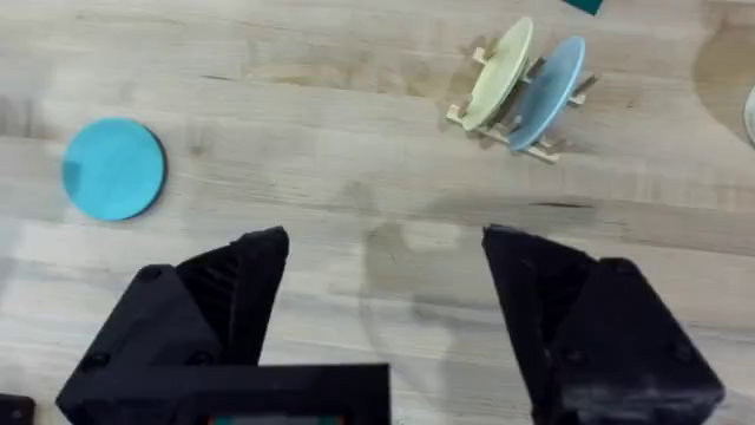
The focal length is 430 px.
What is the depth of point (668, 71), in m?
0.469
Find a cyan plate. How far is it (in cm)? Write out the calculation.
Pixel: (113, 159)
Endpoints: (113, 118), (113, 220)
Size in pixels = 220 - 118 = 102 px
Real size ≈ 11.4 cm
Depth = focal length × real size / size in pixels = 430 × 11.4 / 102 = 48.1 cm
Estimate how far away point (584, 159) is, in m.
0.468
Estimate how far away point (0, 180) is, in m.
0.492
